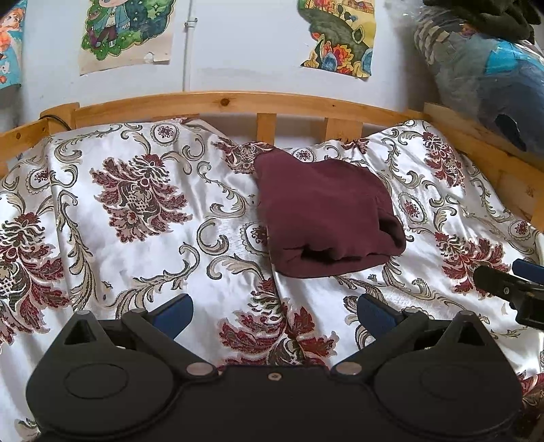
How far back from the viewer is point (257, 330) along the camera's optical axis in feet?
0.795

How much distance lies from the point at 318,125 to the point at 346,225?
17.70 inches

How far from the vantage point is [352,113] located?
631 millimetres

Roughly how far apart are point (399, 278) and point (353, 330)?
132 millimetres

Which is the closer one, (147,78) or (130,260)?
(130,260)

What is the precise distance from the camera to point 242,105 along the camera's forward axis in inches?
21.72

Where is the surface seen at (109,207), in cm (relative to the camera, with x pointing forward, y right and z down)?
(29.1, -22.3, -3.8)

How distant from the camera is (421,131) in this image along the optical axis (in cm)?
57.0

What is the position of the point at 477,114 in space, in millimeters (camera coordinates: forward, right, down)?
(459, 538, -322)

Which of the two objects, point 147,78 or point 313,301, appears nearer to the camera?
point 313,301

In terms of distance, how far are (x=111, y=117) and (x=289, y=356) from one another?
0.605 meters

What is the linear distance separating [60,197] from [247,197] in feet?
1.017

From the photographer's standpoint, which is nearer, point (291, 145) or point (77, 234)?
point (77, 234)

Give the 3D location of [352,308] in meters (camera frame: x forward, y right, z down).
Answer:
(0.275, 0.088, 0.083)

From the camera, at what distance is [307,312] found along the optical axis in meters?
0.262

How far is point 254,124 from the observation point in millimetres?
603

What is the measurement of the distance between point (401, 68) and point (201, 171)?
0.747 meters

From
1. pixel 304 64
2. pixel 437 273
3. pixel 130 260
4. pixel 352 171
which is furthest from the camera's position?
pixel 304 64

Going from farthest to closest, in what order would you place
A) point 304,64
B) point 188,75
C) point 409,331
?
point 304,64 > point 188,75 > point 409,331

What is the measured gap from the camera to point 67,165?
274 millimetres

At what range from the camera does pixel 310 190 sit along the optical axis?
1.136 ft

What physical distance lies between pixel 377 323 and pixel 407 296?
0.748 feet

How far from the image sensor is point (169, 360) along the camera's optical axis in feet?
0.204
